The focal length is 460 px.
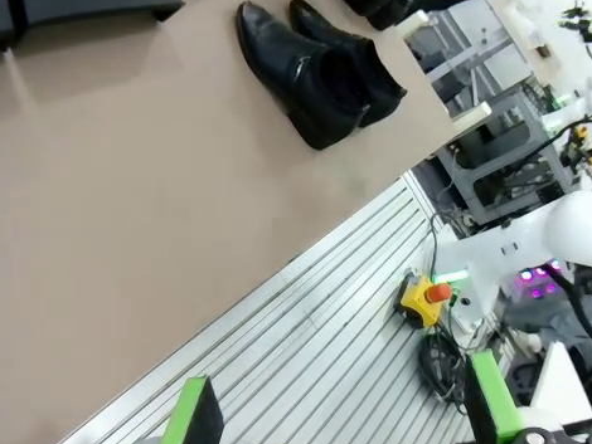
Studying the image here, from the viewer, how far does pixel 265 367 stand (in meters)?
0.659

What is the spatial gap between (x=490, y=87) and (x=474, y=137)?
1274 millimetres

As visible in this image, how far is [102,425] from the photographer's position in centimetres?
48.5

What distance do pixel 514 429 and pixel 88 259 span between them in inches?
16.18

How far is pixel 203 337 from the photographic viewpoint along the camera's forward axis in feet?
2.021

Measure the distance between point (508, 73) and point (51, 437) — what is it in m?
4.230

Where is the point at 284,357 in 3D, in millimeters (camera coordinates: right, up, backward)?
(-20, -210, -686)

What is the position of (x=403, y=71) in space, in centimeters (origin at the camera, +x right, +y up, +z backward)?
(23.9, 34.5, -97.9)

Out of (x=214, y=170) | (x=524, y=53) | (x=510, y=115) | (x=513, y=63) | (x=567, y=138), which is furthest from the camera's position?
(x=513, y=63)

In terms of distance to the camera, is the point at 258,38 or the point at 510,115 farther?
the point at 510,115

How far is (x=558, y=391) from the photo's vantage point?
1.041 metres

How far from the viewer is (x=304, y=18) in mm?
745

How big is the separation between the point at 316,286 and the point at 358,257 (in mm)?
131

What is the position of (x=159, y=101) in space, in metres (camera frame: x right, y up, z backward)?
(-0.169, 0.149, -0.535)

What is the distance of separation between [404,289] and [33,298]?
72.8 cm

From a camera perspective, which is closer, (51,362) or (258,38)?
(51,362)

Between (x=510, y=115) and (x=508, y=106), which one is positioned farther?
(x=510, y=115)

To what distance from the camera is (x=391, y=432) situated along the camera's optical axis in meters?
0.768

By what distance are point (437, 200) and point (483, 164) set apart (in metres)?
0.386

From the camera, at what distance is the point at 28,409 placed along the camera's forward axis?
32.8 centimetres

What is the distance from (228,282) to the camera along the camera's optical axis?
1.674ft

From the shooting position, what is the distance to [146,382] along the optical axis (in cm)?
54.1

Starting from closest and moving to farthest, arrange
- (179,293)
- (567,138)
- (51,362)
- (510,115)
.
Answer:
(51,362), (179,293), (567,138), (510,115)
